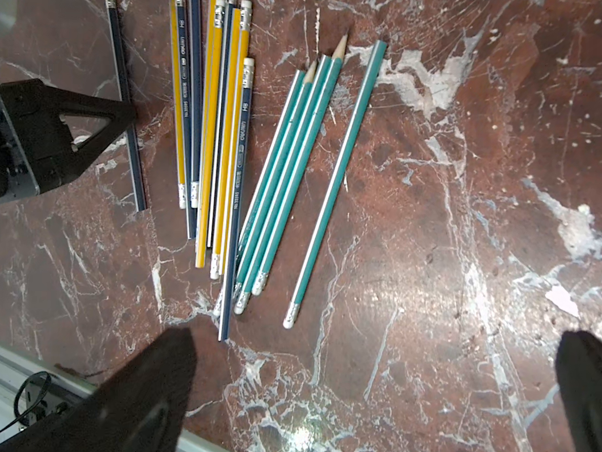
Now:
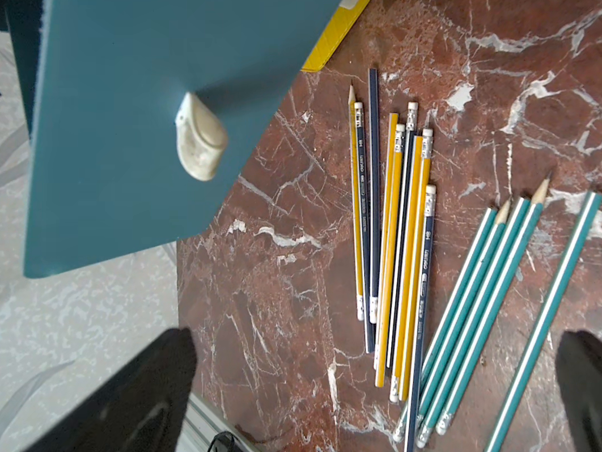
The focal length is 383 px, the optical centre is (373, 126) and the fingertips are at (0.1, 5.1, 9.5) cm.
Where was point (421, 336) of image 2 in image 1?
[238, 206]
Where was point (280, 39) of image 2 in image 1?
out of view
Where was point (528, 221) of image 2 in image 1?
[328, 77]
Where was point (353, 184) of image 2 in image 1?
[174, 70]
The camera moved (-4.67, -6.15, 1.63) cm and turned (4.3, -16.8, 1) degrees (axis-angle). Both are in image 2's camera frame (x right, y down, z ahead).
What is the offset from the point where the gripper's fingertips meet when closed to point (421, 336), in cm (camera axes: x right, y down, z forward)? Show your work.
Match in image 1: (238, 206)
Lens distortion: small, but non-square pixels can throw off triangulation
Estimated depth: about 26.8 cm
Right of the camera: about 3.4 cm
Down from the camera: about 13.7 cm
From the fingertips = (right, down, depth) - fingertips = (3.4, 13.7, 26.8) - (0.1, 5.1, 9.5) = (3.3, 8.6, 17.3) cm
Would the fingertips close on that exact spot? no
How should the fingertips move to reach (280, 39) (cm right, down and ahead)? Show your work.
Match in image 1: out of view, so can't triangulate
Estimated depth: about 11.7 cm
Right of the camera: about -2.8 cm
Down from the camera: about -2.4 cm
From the fingertips = (right, down, depth) - fingertips = (-2.8, -2.4, 11.7) - (0.1, 5.1, 9.5) = (-2.9, -7.5, 2.2) cm
Would the fingertips close on that exact spot? no
